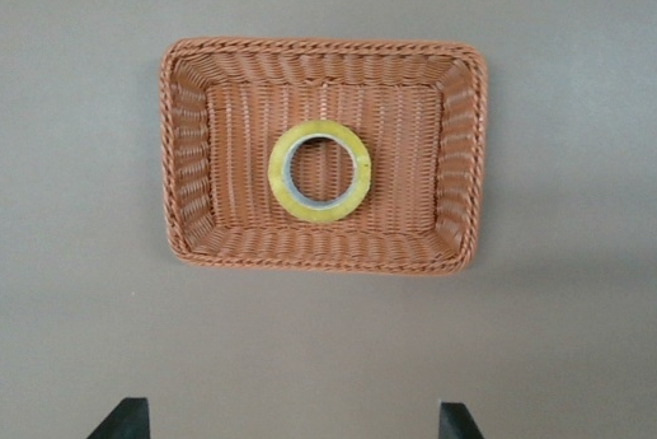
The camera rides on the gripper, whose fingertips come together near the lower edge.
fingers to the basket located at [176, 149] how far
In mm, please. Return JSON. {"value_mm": 442}
